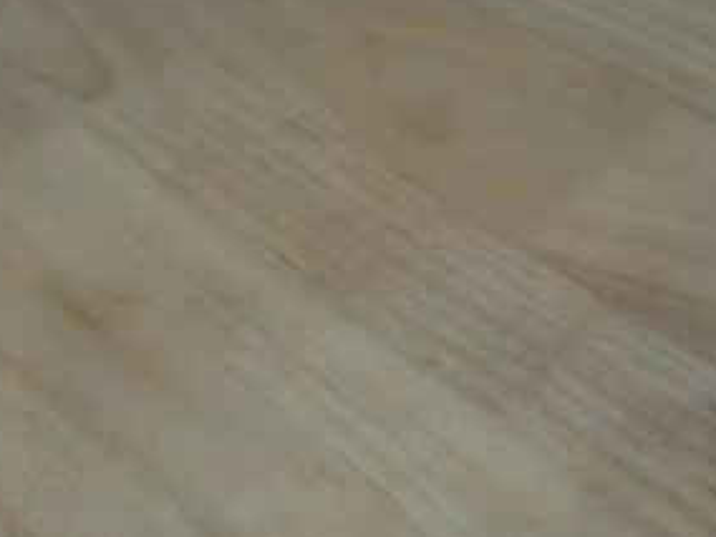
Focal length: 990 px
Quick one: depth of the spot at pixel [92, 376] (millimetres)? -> Approximately 241 mm.
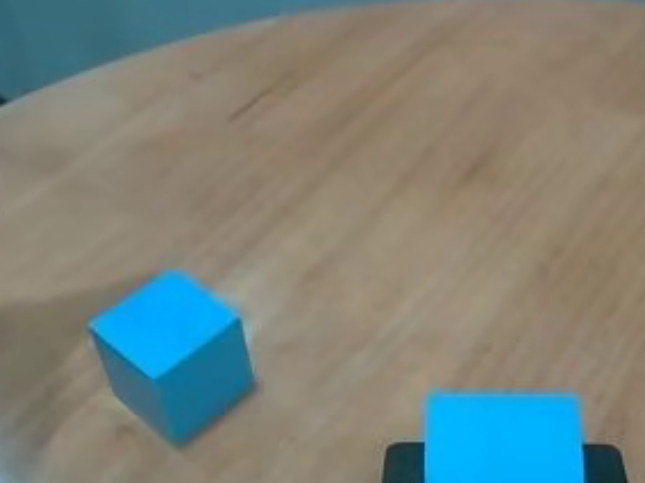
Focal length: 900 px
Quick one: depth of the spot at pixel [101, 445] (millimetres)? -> Approximately 262 mm.
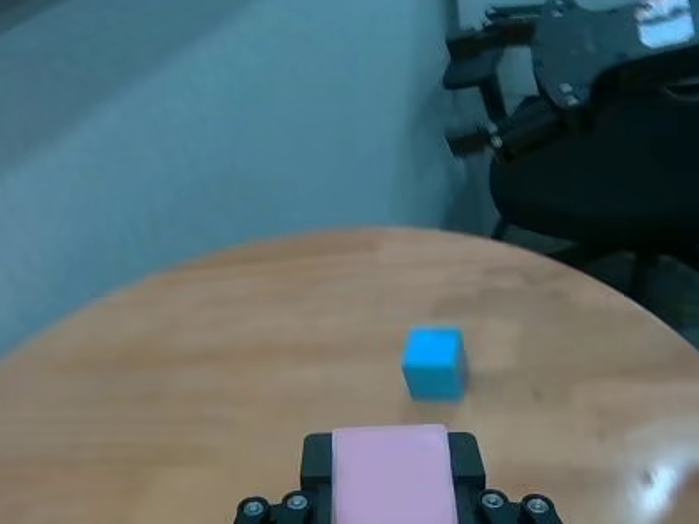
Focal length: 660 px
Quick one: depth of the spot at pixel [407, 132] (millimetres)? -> Approximately 1215 mm.
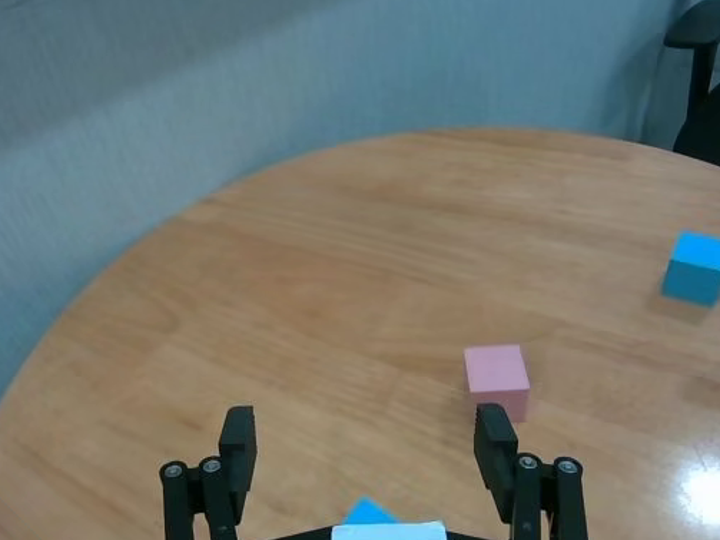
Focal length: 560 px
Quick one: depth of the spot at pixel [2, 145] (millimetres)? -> Approximately 388 mm.
